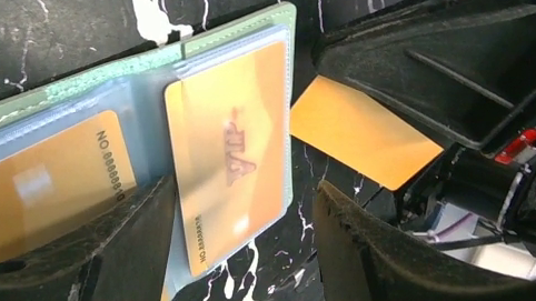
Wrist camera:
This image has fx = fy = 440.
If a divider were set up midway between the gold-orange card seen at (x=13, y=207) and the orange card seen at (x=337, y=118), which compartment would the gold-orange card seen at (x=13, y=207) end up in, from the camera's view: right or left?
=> left
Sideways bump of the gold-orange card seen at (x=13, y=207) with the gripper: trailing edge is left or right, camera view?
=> right
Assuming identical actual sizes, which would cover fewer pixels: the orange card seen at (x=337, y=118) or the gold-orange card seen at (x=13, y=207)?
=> the orange card
